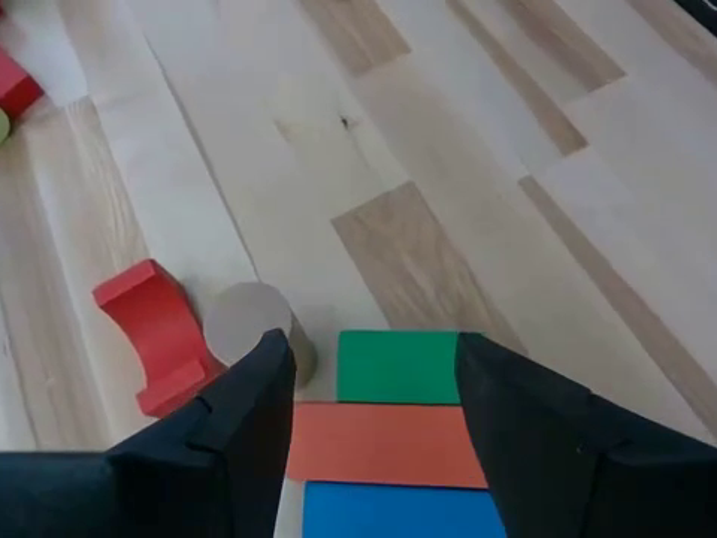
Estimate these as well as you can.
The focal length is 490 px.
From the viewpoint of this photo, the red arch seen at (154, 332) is 20.8 cm away.
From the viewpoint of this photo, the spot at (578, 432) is 6.4 cm away.
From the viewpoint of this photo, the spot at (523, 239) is 23.2 cm away.
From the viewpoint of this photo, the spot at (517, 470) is 8.0 cm away.
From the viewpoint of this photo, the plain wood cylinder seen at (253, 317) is 16.0 cm away.
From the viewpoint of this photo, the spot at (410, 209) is 24.0 cm away.
